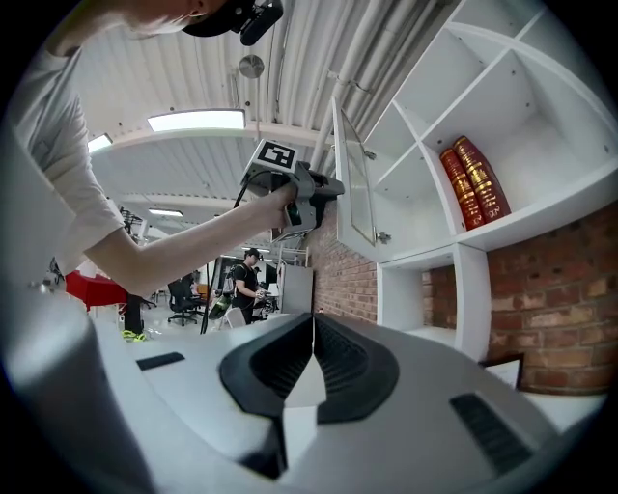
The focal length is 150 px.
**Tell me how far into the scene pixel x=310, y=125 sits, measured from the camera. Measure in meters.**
about 1.459 meters

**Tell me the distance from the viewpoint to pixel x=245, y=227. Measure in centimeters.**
about 20.8 centimeters

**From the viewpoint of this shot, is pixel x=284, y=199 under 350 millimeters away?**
yes

